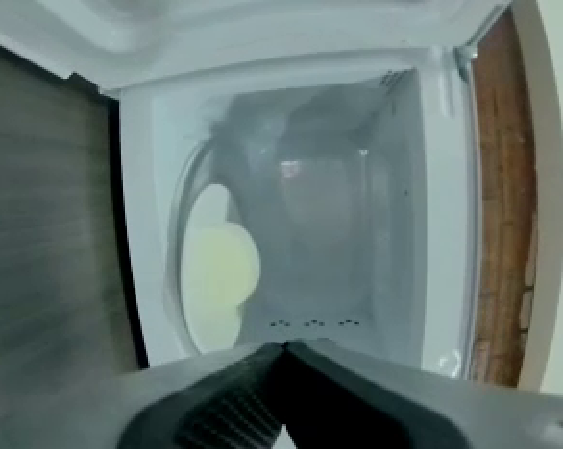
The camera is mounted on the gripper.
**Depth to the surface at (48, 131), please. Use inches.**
5.7 inches

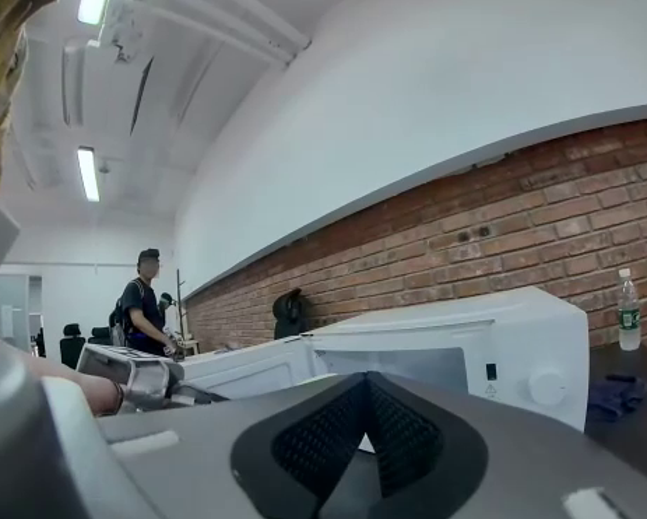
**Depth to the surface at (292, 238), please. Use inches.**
46.8 inches

